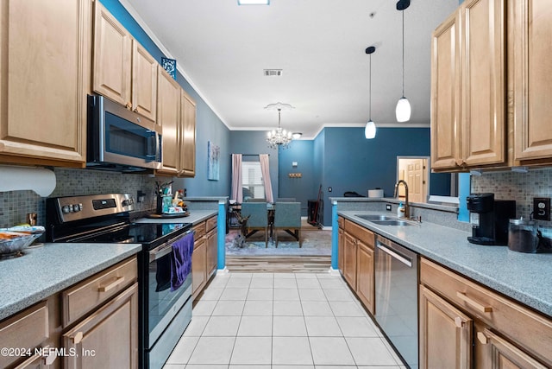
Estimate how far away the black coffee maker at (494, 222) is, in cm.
137.4
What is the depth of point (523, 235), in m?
1.194
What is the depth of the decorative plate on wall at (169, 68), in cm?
267.6
